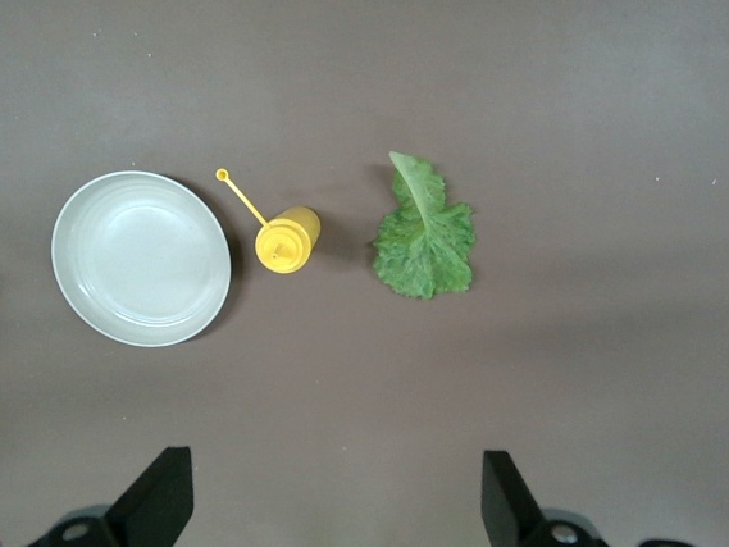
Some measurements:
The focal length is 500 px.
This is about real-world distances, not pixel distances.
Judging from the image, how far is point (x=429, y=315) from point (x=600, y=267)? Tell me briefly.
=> It comes to 20.5 cm.
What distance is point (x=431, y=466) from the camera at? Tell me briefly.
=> Point (x=431, y=466) sits about 62.7 cm away.
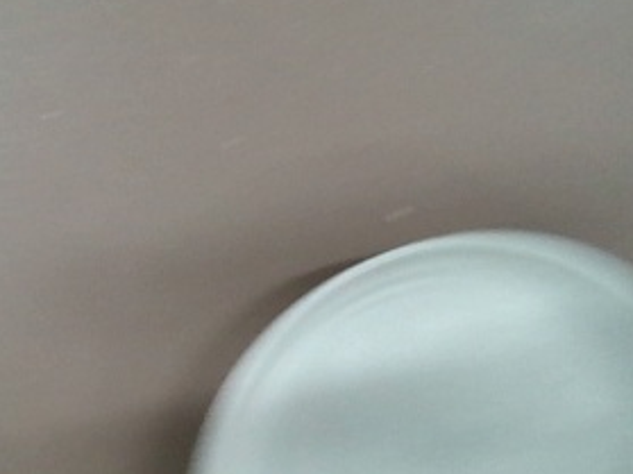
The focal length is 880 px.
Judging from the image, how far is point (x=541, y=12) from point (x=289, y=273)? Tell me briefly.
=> It comes to 12.9 cm.
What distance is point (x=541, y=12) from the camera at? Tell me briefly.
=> Point (x=541, y=12) sits about 32.7 cm away.
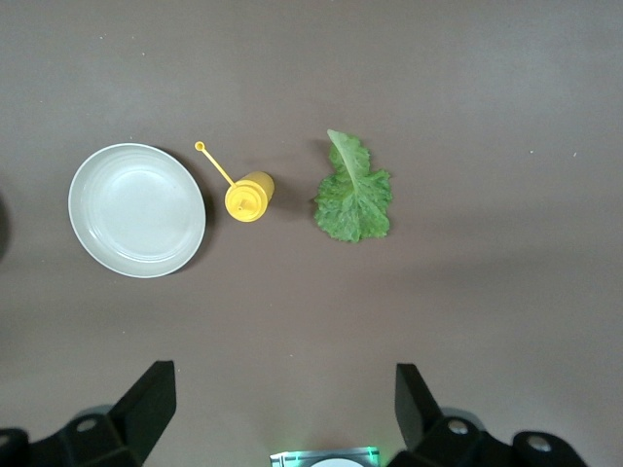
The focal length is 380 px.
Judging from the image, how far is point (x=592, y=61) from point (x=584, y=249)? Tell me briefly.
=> It comes to 27.3 cm.
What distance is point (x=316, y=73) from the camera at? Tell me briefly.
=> Point (x=316, y=73) sits about 52.0 cm away.
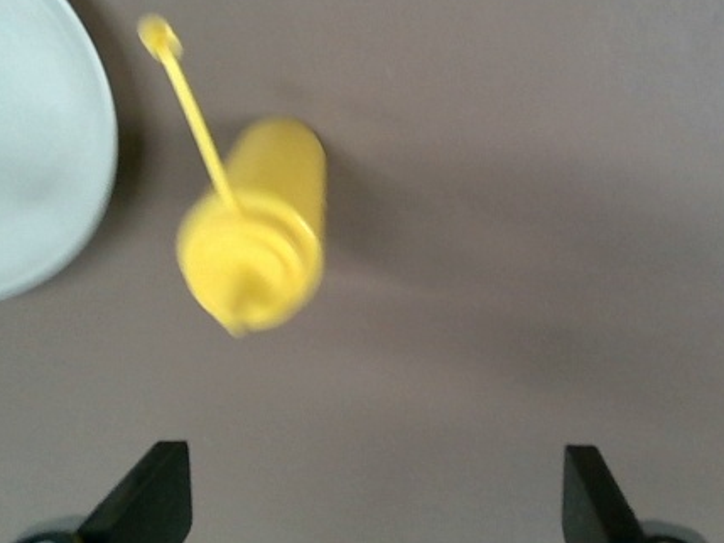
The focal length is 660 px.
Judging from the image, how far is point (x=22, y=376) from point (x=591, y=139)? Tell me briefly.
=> It comes to 36.1 cm.
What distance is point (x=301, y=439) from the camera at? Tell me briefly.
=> Point (x=301, y=439) sits about 43.2 cm away.
